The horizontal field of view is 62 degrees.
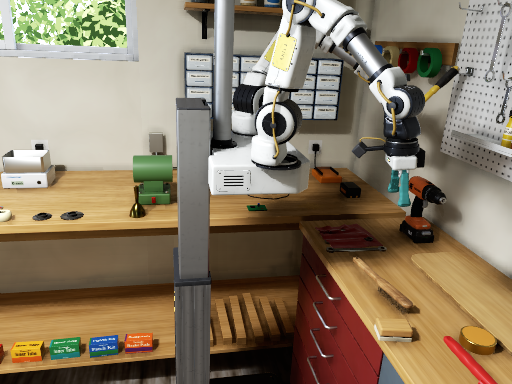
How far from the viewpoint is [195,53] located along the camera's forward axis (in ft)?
6.613

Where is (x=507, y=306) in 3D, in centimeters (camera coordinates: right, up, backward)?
(69.9, -31.8, -118.1)

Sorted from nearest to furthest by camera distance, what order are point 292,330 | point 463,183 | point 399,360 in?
point 399,360 < point 463,183 < point 292,330

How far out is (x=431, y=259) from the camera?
1.424m

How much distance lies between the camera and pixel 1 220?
1566 mm

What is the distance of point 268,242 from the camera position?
257.0cm

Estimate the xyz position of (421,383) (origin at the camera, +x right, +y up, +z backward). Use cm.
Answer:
(35.5, -41.1, -91.1)

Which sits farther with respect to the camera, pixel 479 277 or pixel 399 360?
pixel 479 277

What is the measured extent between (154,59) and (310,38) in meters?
1.336

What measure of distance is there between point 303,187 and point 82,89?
1458 millimetres

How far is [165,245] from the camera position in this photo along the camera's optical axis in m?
2.449

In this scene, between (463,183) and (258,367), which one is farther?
(258,367)

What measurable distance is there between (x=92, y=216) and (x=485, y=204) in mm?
1440

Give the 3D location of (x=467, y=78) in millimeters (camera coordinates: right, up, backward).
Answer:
(747, 401, -1500)

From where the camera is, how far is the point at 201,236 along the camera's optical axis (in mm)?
1214

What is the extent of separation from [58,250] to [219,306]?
3.102 ft

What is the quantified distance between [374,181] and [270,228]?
29.69 inches

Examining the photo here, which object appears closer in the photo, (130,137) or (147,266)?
(130,137)

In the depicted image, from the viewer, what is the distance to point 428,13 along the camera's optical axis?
1754 millimetres

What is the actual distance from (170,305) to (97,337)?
44.9 cm

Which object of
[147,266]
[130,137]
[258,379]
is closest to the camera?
[258,379]

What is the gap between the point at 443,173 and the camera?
1.679 m

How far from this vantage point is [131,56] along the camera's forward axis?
83.96 inches
